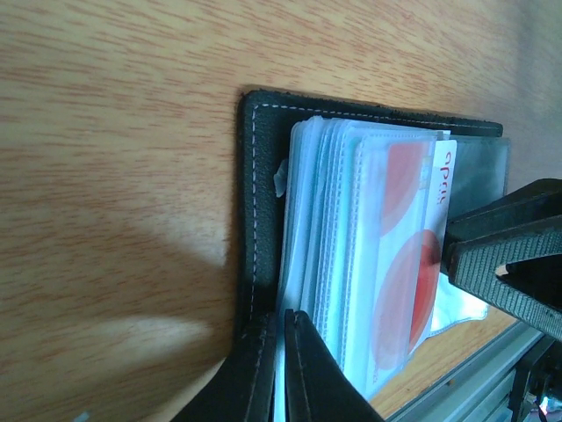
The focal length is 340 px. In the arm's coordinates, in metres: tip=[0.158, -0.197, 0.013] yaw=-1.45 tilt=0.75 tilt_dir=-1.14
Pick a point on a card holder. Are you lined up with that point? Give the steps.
Card holder: pixel (268, 113)
Going straight down, the gripper lands at: (280, 330)
Gap right in the image ≈ -0.001 m
Gap up in the image ≈ 0.058 m
Image right, in the arm's axes = (cos(yaw), sin(yaw)) = (cos(-1.45), sin(-1.45)) = (0.121, -0.993)
Image up, in the arm's axes = (-sin(yaw), cos(yaw)) = (0.993, 0.121)
Move = gap right × image right + gap up × image up = -0.001 × (0.121, -0.993) + 0.058 × (0.993, 0.121) = (0.057, 0.008) m
Goal = tip + move = (0.158, -0.197) + (0.057, 0.008) = (0.215, -0.189) m
Distance to move = √(0.057² + 0.008²) = 0.058 m
Lined up (within 0.02 m)? 0.058 ≥ 0.02, so no
